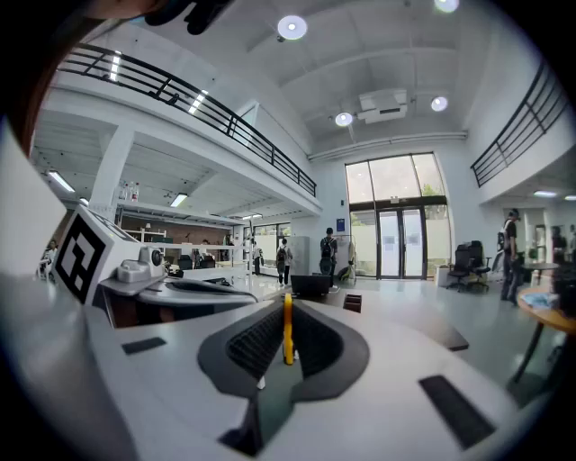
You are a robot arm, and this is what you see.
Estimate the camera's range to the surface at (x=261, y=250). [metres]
6.395
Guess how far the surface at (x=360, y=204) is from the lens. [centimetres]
466.6
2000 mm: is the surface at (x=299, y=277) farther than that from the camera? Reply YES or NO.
NO
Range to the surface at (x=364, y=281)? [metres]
4.189
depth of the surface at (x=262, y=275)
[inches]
234.7
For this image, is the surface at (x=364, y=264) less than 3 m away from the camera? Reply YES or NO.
NO
